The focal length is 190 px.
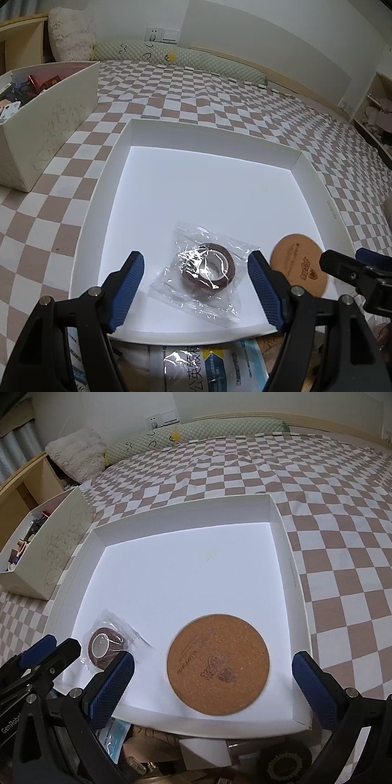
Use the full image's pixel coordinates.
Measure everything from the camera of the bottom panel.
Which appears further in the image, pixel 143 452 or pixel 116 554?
pixel 143 452

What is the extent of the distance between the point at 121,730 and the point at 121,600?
0.552ft

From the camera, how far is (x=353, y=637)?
0.452ft

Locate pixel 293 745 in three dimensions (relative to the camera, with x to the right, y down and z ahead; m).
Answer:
(0.074, 0.126, 0.093)

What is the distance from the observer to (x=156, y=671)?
17.9 centimetres

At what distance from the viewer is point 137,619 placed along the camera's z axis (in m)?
0.22

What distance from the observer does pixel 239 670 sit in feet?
0.49

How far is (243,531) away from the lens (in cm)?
25.5

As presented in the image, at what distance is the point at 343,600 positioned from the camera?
163 mm

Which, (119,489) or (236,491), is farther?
(119,489)

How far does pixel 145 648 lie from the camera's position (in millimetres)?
196

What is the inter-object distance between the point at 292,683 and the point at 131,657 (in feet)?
0.45

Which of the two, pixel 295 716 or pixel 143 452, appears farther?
pixel 143 452

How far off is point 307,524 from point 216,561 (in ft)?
0.51

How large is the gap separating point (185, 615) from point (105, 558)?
0.21m

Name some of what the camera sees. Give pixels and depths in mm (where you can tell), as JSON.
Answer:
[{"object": "deeper white box", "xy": [40, 548]}, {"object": "round cork coaster", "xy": [217, 665], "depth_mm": 157}, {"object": "shallow white box lid", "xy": [291, 560], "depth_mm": 157}, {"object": "clear plastic bag", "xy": [104, 648]}]

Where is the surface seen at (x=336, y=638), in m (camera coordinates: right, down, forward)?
(0.142, 0.050, 0.144)

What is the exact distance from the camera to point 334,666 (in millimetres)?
130
